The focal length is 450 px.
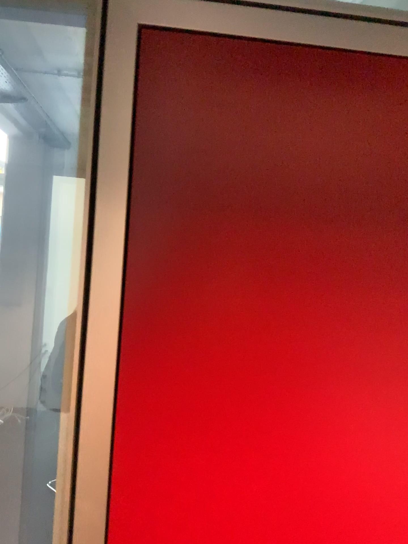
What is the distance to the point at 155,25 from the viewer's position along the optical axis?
0.72 meters

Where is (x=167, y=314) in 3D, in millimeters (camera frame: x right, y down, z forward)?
(-57, 78, 729)

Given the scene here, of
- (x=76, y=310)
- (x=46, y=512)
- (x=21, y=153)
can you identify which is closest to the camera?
(x=76, y=310)

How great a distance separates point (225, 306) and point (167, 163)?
0.25 metres

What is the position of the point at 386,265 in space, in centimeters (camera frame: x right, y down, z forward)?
(31, 0, 76)

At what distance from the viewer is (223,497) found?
74cm

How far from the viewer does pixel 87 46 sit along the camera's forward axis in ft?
2.42

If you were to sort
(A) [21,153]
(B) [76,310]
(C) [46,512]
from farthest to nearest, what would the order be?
(C) [46,512] → (A) [21,153] → (B) [76,310]

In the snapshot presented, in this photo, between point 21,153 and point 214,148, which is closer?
point 214,148

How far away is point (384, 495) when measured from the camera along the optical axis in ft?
2.53

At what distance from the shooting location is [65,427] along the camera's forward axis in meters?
0.72

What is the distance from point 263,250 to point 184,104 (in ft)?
0.88

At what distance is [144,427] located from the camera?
728mm

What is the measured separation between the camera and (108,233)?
716 millimetres

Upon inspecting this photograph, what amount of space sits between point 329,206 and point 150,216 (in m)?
0.30

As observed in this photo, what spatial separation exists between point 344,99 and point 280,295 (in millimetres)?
342

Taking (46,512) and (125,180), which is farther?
(46,512)

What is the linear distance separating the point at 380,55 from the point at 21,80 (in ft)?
10.7

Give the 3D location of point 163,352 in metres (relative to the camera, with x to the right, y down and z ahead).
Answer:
(-0.06, 0.14, 0.73)

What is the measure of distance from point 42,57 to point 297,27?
107 inches

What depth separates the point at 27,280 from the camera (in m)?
2.27

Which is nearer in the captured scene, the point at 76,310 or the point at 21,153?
the point at 76,310

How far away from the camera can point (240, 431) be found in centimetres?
74
